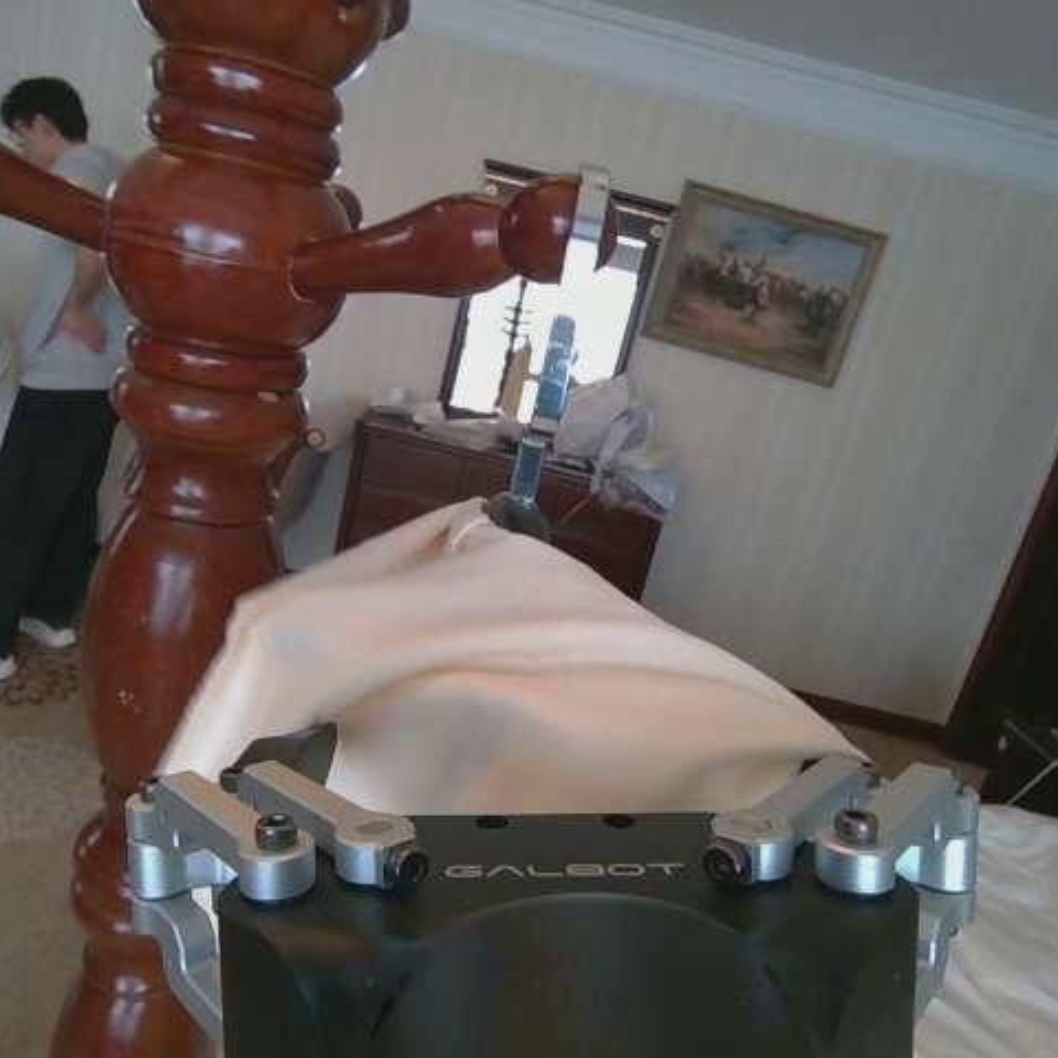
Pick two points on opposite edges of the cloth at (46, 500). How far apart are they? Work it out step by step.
Physical span ≈ 67.0 cm
Edge pixels: (21, 616), (71, 392)
Span in pixels = sqrt((71 - 21)^2 + (616 - 392)^2) = 230 px
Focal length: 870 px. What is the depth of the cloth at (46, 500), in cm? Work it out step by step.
Depth = focal length * physical span / span in pixels = 870 * 67.0 / 230 = 253.4 cm
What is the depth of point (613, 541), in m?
3.162
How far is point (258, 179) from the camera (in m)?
0.292
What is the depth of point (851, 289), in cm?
336.4
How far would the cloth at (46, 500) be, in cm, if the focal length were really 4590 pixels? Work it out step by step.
Depth = focal length * physical span / span in pixels = 4590 * 67.0 / 230 = 1337.1 cm
